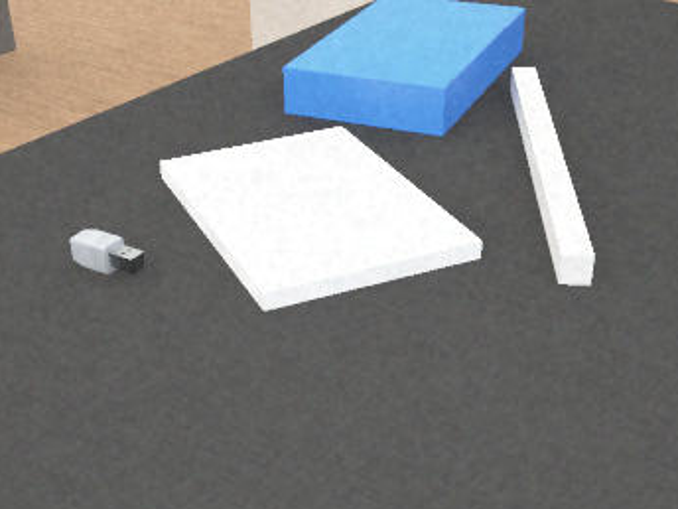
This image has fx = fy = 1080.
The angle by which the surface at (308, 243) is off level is 0°.
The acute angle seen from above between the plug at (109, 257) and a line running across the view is 31°.
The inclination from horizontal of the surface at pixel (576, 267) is 90°.
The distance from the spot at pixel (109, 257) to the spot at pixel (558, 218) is 18.4 centimetres.
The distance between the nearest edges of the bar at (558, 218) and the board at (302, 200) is 2.9 centimetres.
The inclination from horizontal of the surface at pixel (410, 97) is 90°.
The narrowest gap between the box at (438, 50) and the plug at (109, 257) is 17.1 centimetres.
